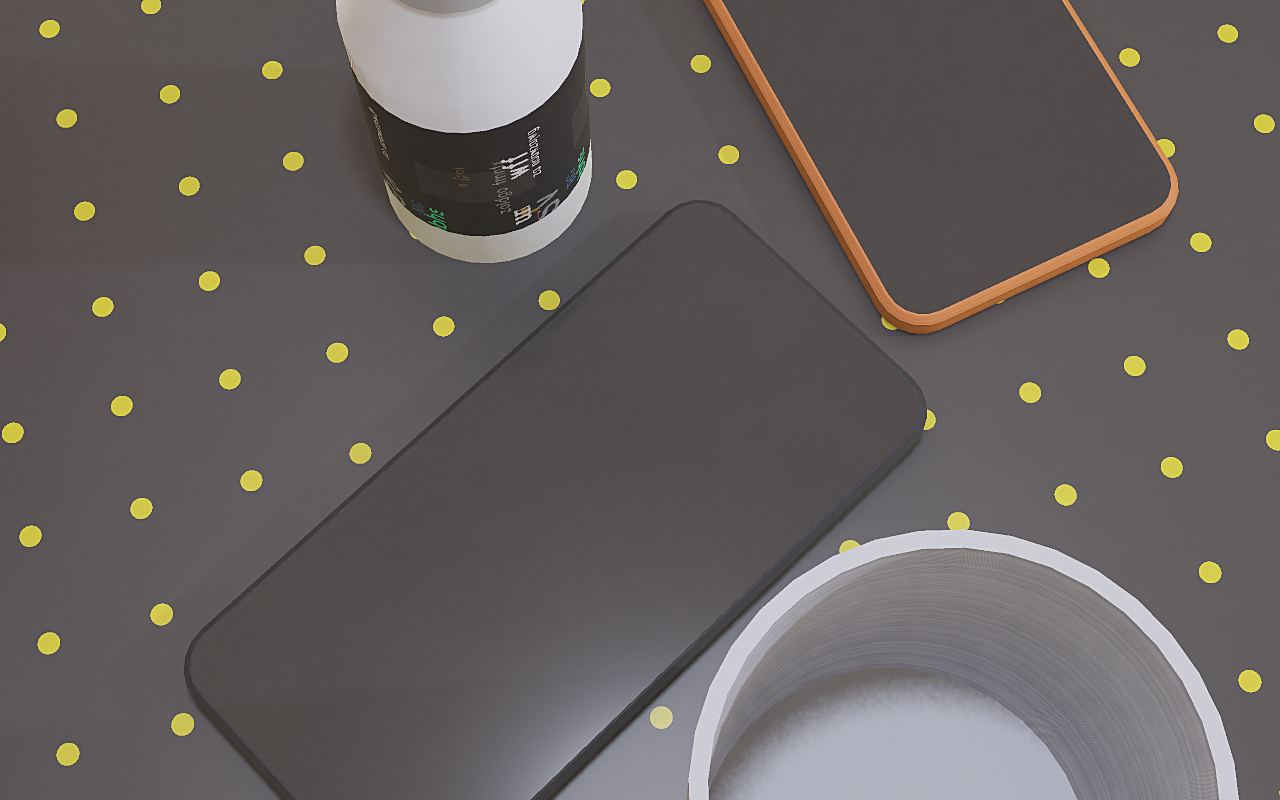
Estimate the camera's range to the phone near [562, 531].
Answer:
Around 42.3 cm.
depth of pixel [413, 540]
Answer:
Around 42.3 cm.
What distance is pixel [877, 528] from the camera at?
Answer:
Around 43.1 cm.
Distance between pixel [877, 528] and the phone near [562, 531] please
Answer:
Around 6.7 cm.
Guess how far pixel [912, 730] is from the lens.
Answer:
Around 41.3 cm.
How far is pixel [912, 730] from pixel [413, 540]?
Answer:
Around 10.9 cm.
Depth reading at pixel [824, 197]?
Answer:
Around 44.9 cm.
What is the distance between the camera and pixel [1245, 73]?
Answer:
Around 46.6 cm.
